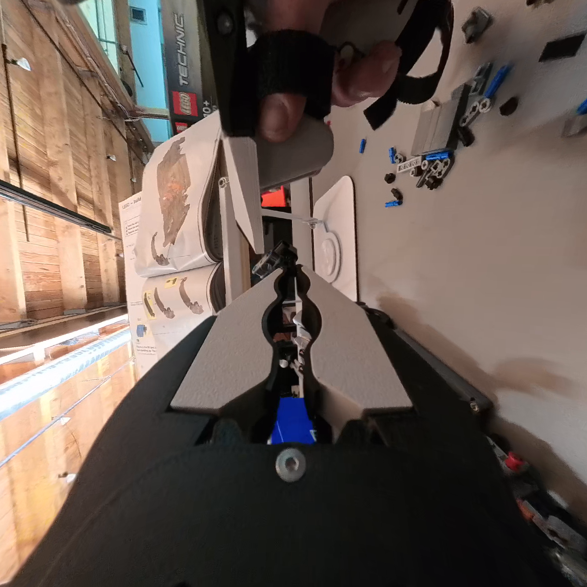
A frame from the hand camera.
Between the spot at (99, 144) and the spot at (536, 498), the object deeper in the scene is the spot at (99, 144).
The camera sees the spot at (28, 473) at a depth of 280.3 cm.
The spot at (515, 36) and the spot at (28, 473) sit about 467.0 cm from each other.
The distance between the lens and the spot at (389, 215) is 27.2 cm.
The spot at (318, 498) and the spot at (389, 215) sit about 27.8 cm from each other.
